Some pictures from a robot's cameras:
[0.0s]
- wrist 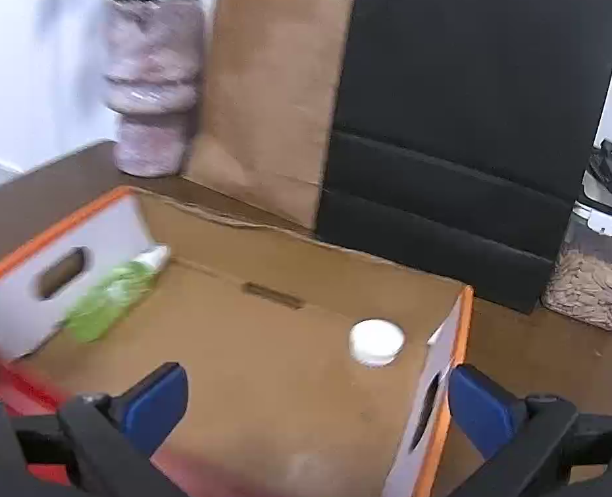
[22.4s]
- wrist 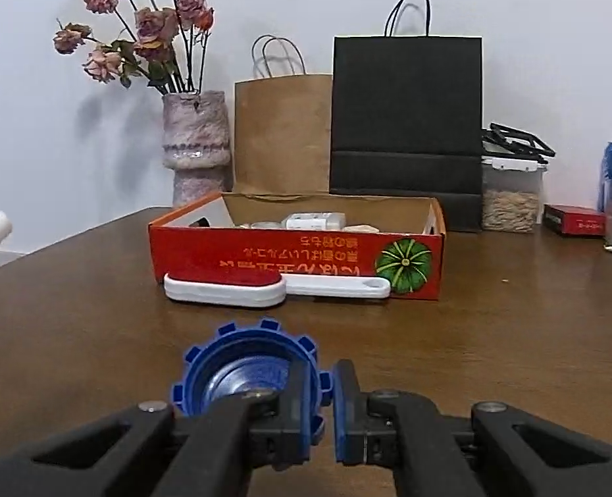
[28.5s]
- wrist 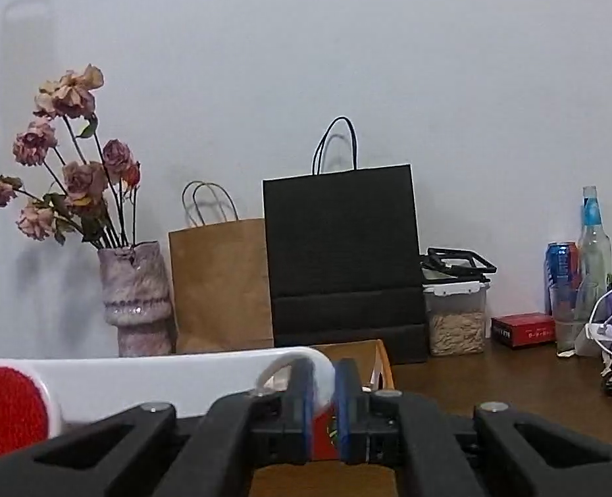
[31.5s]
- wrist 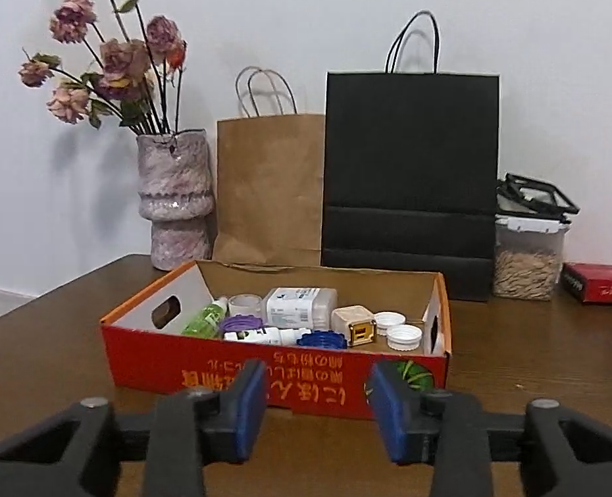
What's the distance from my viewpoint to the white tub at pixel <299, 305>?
approximately 57.7 cm
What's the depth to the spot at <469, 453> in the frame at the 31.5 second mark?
approximately 7.1 cm
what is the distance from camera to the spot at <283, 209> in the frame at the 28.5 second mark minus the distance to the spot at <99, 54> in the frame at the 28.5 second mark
approximately -15.0 cm
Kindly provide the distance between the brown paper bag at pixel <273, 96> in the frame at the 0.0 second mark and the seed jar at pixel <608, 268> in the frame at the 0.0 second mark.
approximately 41.0 cm
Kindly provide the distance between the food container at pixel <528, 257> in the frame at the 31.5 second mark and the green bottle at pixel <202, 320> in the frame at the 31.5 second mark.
approximately 46.4 cm
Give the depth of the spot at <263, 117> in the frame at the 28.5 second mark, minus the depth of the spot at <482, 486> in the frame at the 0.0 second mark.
85.8 cm
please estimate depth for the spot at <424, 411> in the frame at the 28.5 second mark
approximately 9.1 cm
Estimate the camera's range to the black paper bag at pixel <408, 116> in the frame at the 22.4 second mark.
approximately 77.6 cm
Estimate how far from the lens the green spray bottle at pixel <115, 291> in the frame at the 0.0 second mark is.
approximately 38.5 cm
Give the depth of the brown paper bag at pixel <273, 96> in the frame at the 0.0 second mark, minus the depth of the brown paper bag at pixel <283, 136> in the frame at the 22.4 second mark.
-34.5 cm
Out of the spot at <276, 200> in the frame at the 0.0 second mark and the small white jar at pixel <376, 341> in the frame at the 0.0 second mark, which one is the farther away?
the spot at <276, 200> in the frame at the 0.0 second mark
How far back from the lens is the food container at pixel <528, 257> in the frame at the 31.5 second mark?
approximately 66.7 cm
